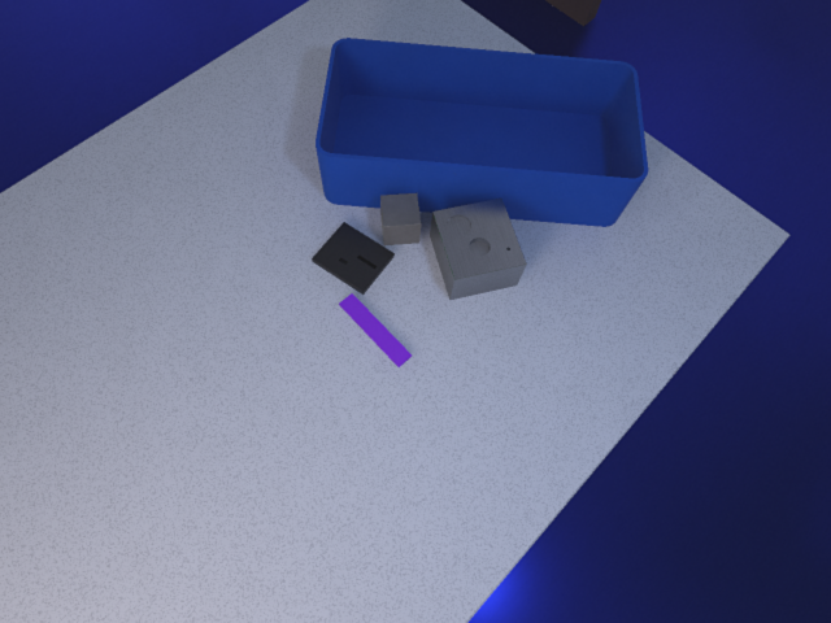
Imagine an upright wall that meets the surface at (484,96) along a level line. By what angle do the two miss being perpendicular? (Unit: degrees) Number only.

90

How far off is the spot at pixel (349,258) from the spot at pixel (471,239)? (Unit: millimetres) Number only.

158

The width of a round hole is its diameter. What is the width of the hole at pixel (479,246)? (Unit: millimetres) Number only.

26

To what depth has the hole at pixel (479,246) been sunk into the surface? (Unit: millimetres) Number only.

9

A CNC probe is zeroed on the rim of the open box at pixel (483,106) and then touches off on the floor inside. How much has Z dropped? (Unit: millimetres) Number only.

96

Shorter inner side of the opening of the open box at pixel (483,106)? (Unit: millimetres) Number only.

185

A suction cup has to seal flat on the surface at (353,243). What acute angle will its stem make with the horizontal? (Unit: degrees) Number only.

90

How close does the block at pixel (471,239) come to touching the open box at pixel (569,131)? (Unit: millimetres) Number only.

7

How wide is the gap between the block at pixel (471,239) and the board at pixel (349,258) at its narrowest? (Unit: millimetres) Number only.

53

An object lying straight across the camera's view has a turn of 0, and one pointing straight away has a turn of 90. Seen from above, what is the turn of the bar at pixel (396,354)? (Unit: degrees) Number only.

47

